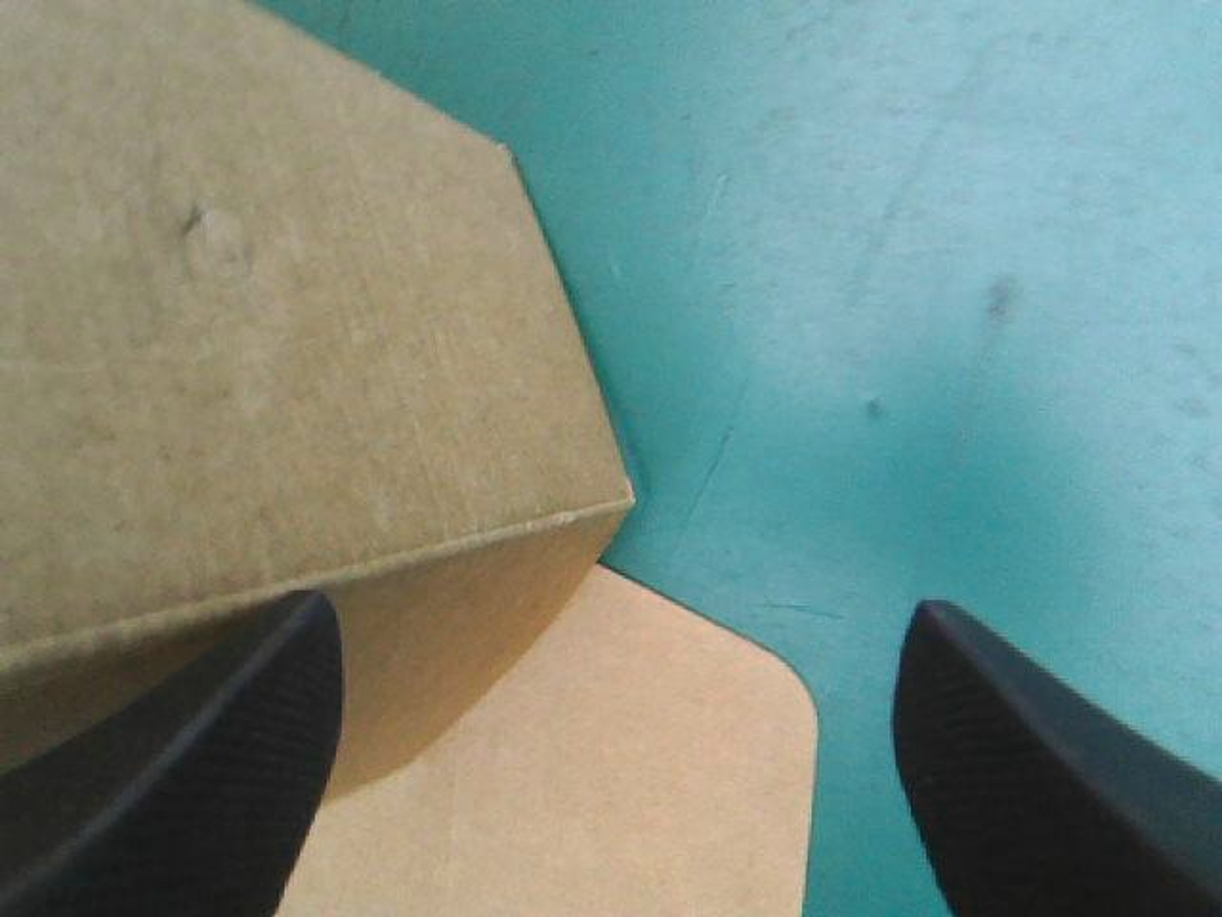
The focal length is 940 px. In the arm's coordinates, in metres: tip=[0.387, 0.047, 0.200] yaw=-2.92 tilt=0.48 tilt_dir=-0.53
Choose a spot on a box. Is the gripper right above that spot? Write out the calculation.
Box: pixel (251, 325)
Where the gripper would land: (787, 525)
Gap right in the picture ≈ -0.055 m
Gap up in the picture ≈ 0.043 m
Picture right, in the arm's axes = (cos(yaw), sin(yaw)) = (cos(-2.92), sin(-2.92)) = (-0.976, -0.220)
Picture up, in the arm's axes = (-sin(yaw), cos(yaw)) = (0.220, -0.976)
Move = gap right × picture right + gap up × picture up = -0.055 × (-0.976, -0.220) + 0.043 × (0.220, -0.976) = (0.063, -0.030) m
Target = tip + move = (0.387, 0.047) + (0.063, -0.030) = (0.450, 0.017) m
Length of the move = √(0.063² + (-0.030)²) = 0.070 m
Lined up (within 0.02 m)? 0.070 ≥ 0.02, so no
